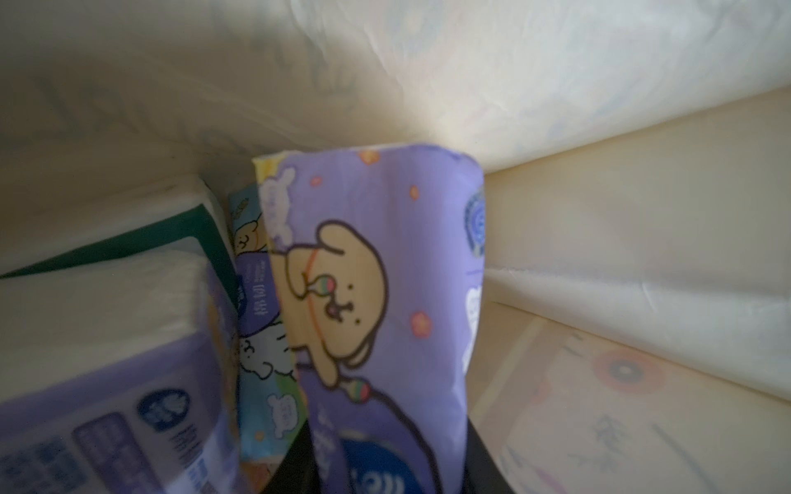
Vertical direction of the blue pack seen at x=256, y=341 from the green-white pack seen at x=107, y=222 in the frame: down
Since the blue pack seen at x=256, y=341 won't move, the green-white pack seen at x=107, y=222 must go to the right in the image to meet it.
